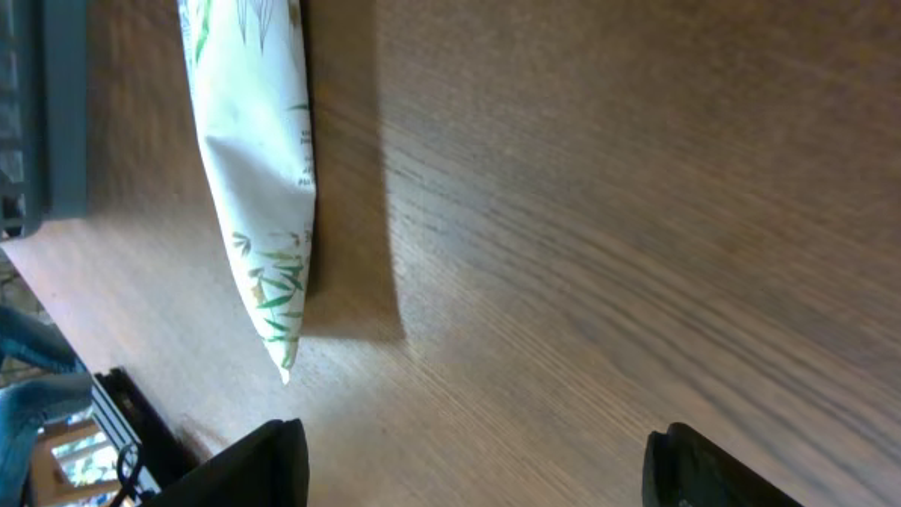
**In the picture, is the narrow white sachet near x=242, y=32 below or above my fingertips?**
above

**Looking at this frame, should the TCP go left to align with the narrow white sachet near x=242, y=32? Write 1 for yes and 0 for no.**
1

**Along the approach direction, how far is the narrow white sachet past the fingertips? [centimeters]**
approximately 15.7 centimetres

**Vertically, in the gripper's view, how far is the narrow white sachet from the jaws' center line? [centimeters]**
up 7.7 centimetres

